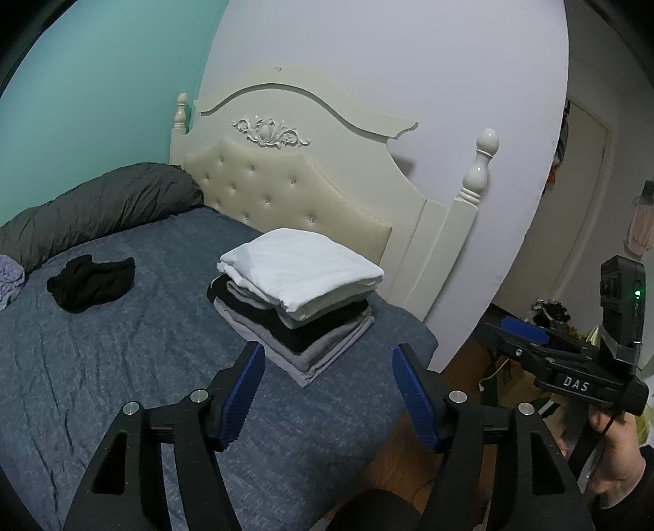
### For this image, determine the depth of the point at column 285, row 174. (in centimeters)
78.3 cm

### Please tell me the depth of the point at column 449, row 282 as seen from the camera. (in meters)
0.741 m

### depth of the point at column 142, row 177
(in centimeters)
80.3 cm

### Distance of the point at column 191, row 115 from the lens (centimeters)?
105.5 cm

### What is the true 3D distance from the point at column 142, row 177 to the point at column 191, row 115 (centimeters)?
54.1 cm

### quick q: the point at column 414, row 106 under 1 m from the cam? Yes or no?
Yes

